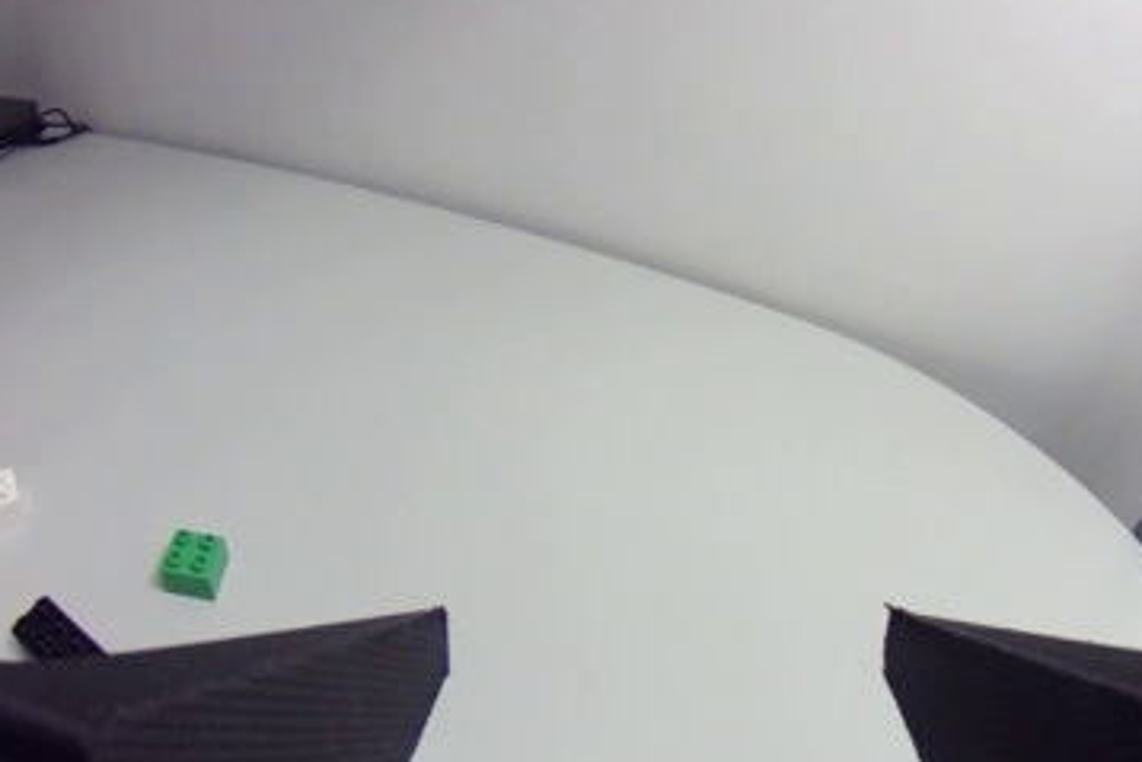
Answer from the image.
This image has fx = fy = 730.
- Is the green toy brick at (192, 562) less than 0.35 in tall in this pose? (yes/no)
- No.
